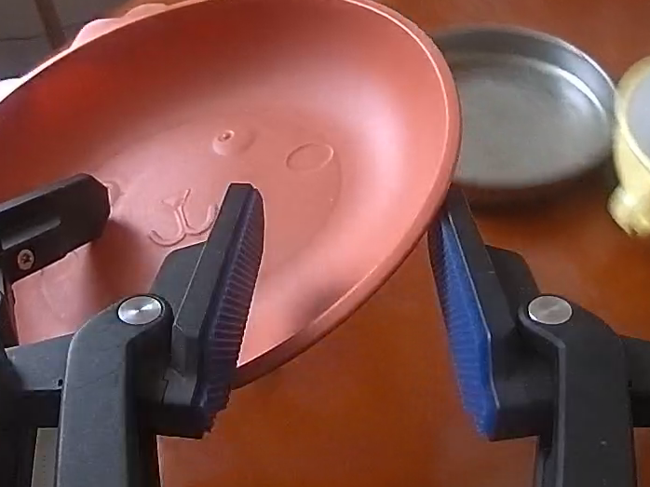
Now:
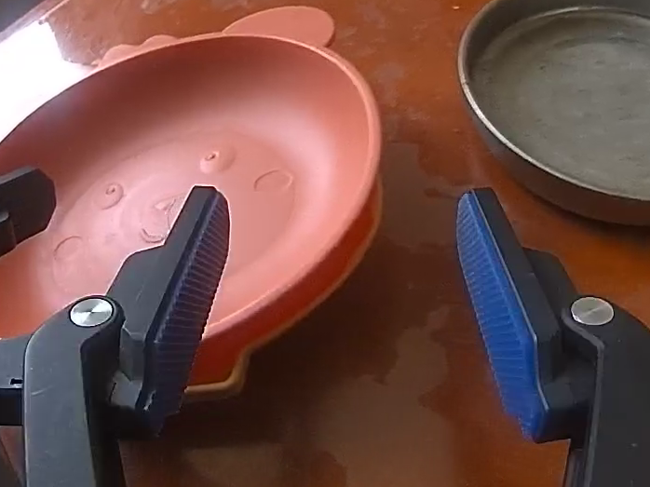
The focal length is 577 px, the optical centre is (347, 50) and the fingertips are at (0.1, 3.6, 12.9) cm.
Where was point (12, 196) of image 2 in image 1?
[63, 202]
